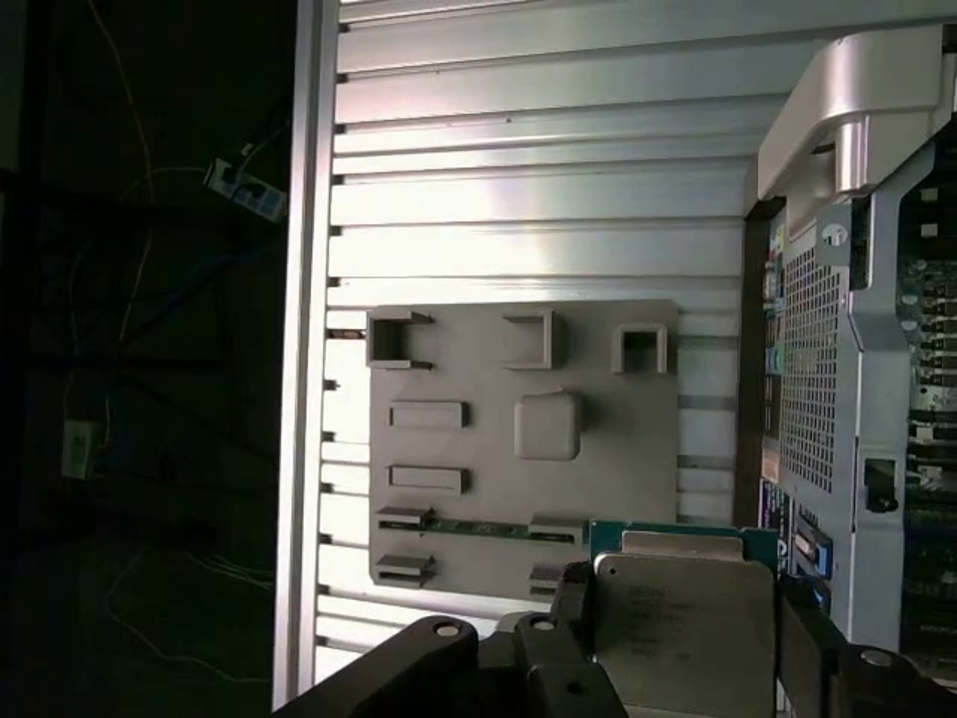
Ignore everything else; how wide is the grey tray?
Approximately 0.213 m.
From the camera's point of view, which is nearer: the computer case or the grey tray?
The nearer one is the computer case.
